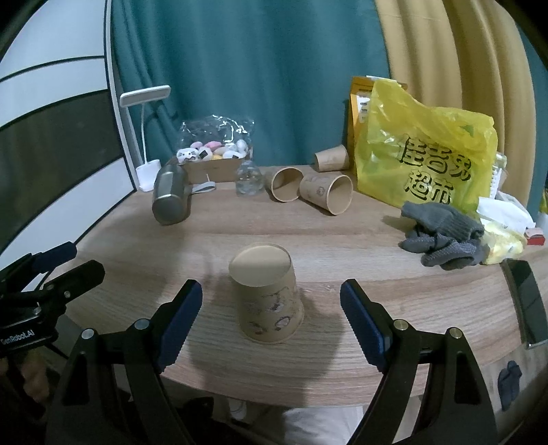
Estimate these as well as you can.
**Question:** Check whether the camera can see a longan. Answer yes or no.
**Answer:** no

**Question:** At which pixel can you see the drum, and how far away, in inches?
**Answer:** can't see any drum

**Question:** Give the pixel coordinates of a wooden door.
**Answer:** not in frame

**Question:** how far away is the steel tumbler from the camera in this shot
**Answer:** 14.1 inches

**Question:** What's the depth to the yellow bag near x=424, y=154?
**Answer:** 12.1 inches

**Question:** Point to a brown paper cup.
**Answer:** x=265, y=291

